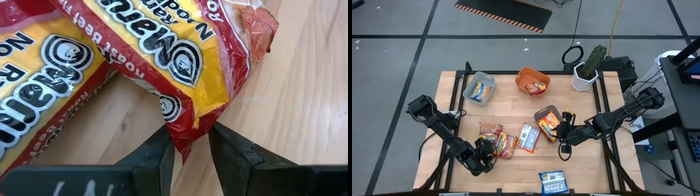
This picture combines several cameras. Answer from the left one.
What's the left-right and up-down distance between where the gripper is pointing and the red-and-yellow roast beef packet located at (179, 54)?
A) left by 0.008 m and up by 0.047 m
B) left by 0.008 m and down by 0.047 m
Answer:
A
